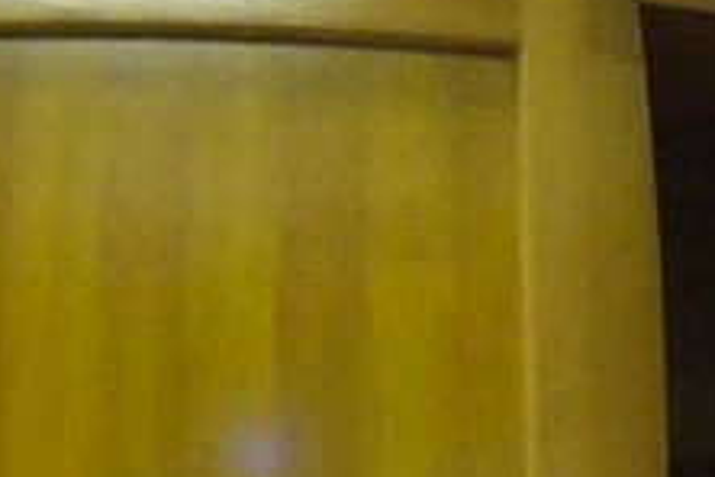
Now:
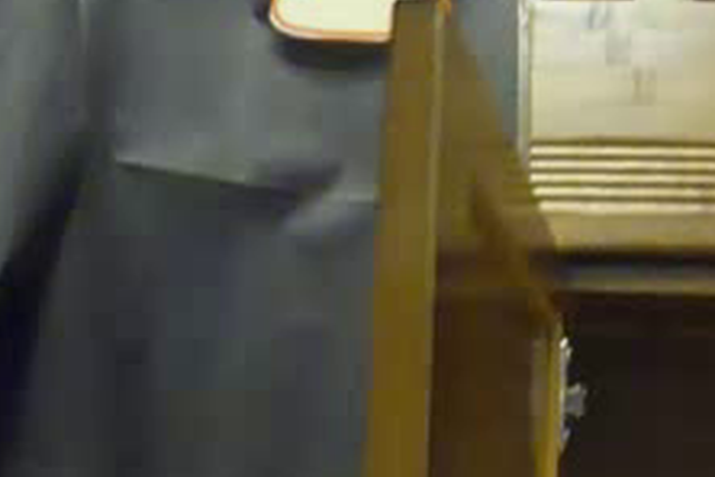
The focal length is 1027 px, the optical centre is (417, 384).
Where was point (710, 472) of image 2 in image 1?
hidden
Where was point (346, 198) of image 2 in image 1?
out of view
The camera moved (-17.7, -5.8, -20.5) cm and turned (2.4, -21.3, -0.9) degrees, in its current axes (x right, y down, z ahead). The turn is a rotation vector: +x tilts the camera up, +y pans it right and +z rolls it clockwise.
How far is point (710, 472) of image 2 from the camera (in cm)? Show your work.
In image 1: hidden, so can't triangulate
Depth by eye ≈ 74.3 cm
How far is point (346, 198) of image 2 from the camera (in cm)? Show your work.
In image 1: out of view, so can't triangulate
Depth by eye ≈ 84.5 cm
